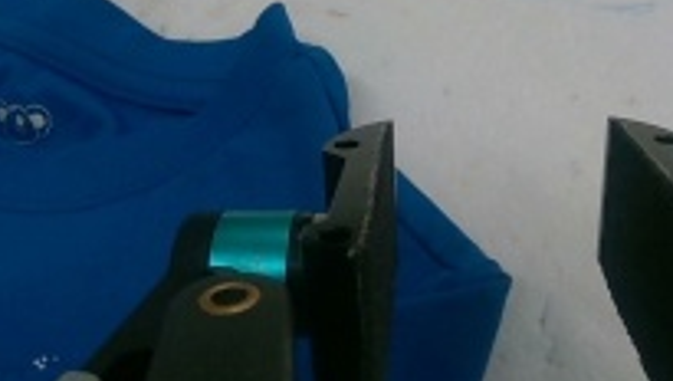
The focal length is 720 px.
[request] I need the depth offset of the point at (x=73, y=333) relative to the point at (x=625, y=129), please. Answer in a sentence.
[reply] Along the optical axis, the point at (x=73, y=333) lies beyond the point at (x=625, y=129) by 52 millimeters.
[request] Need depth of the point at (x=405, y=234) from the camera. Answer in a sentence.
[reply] The point at (x=405, y=234) sits 147 millimeters from the camera.
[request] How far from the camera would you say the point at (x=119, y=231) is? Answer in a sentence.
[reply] The picture puts the point at (x=119, y=231) at a depth of 160 millimeters.
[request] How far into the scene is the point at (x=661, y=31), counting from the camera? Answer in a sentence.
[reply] The camera sees the point at (x=661, y=31) at a depth of 160 millimeters.
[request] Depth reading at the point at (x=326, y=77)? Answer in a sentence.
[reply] In camera coordinates, the point at (x=326, y=77) has a depth of 158 millimeters.
